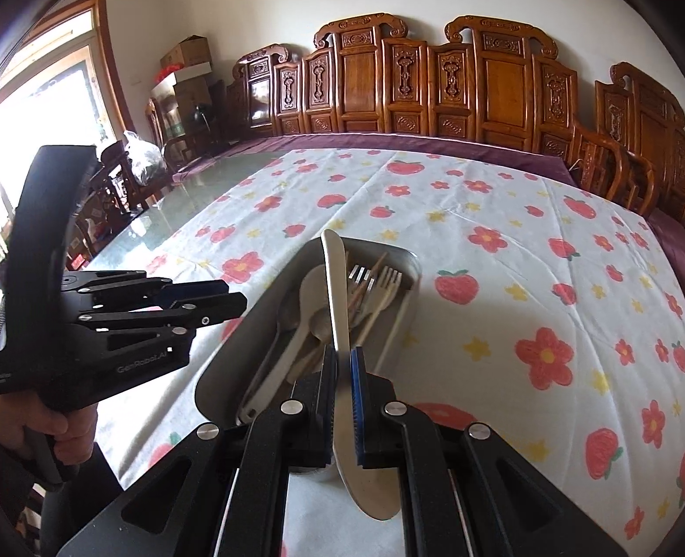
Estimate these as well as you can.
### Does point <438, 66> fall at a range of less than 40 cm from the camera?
no

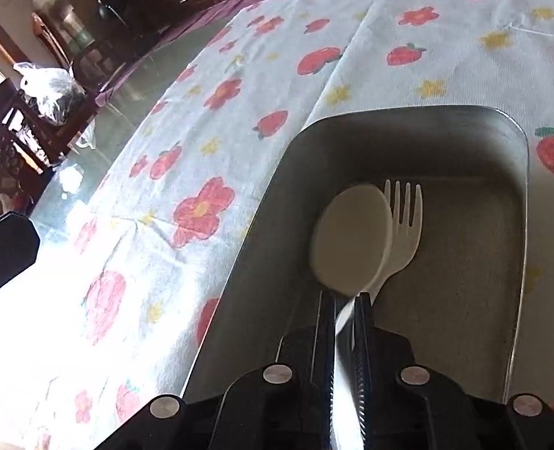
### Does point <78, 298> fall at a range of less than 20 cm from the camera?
no

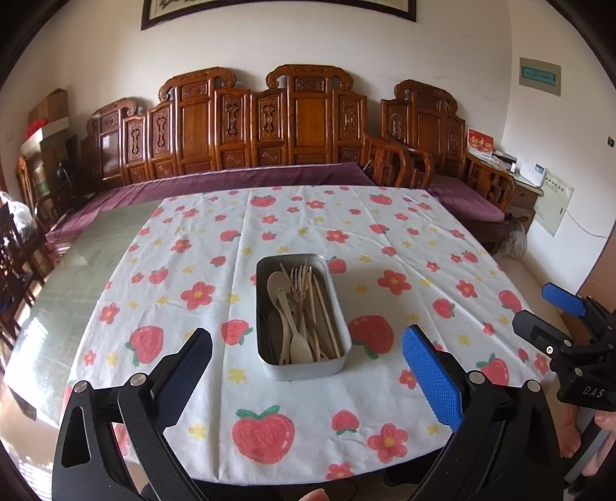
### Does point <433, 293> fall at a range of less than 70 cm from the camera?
yes

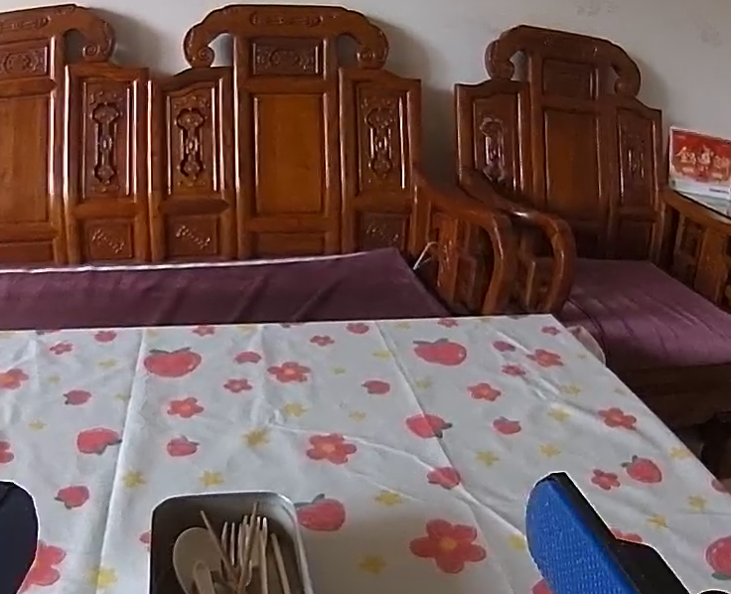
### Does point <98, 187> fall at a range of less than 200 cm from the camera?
yes

